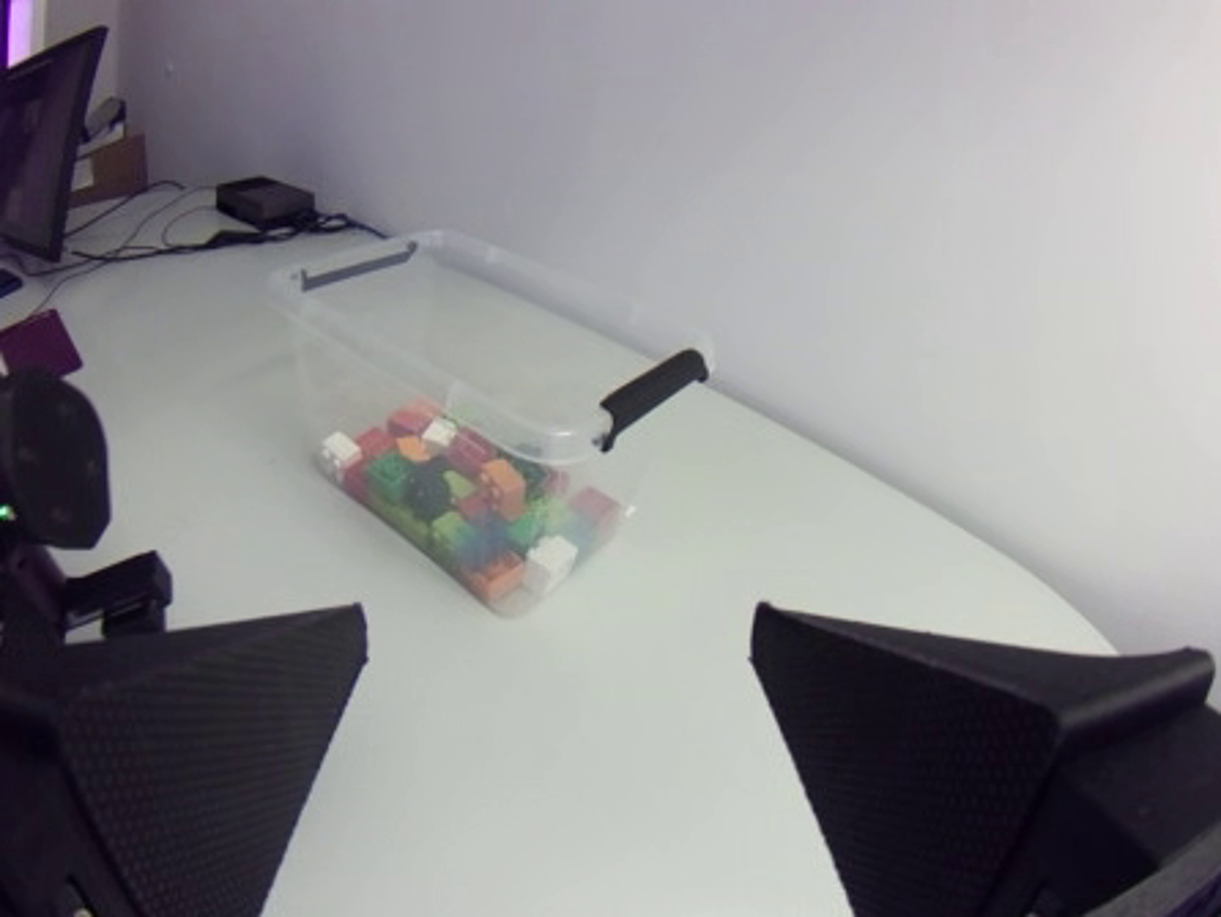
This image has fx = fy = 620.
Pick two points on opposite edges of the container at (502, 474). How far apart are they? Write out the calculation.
Real size ≈ 23.2 cm
Opposite edges: (379, 515), (533, 262)
Size in the image = √((533 - 379)² + (515 - 262)²) = 296 px
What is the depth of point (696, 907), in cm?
27.2
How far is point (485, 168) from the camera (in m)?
0.832
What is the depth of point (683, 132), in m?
0.633
